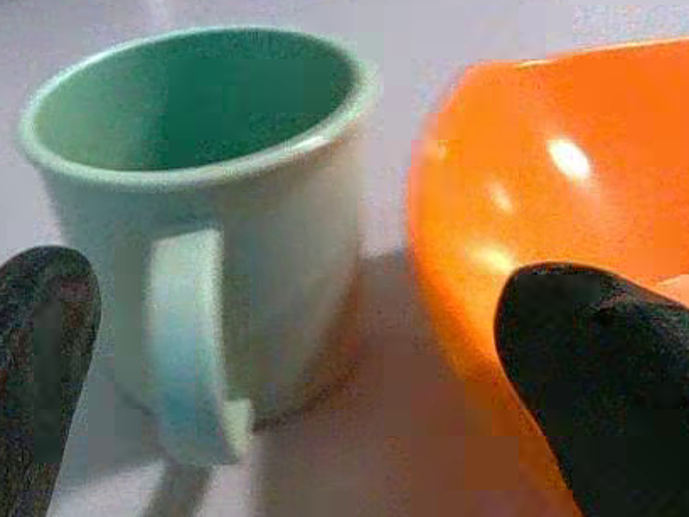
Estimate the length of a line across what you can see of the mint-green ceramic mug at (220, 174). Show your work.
True size ≈ 11.0 cm
Edge pixels: (169, 32), (303, 401)
Size in pixels = √((303 − 169)² + (401 − 32)²) = 393 px
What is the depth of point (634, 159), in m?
0.20
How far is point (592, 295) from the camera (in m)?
0.08
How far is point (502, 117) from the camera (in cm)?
19.4
